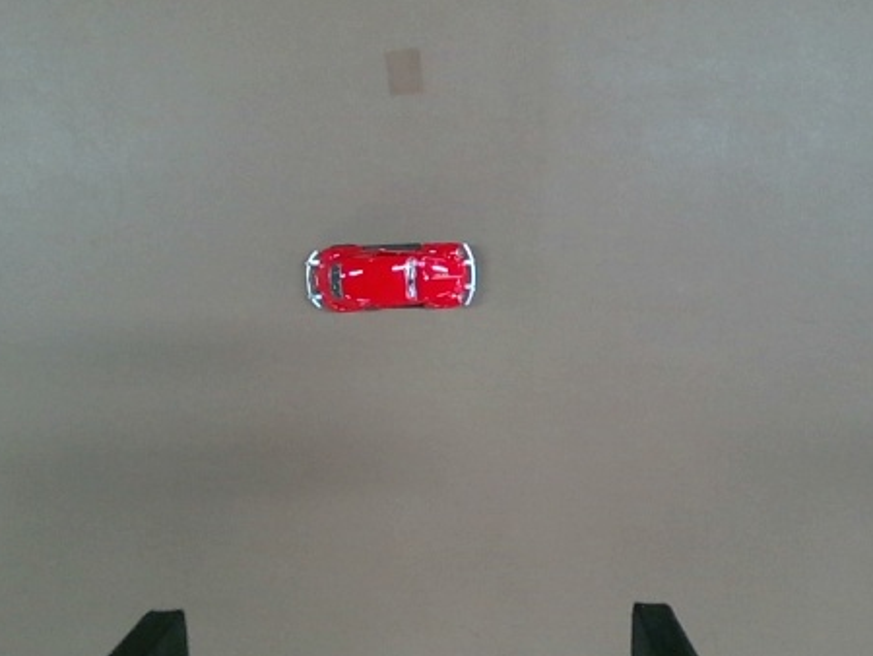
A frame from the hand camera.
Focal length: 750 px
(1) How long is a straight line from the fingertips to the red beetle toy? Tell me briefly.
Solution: About 36.0 cm straight-line.
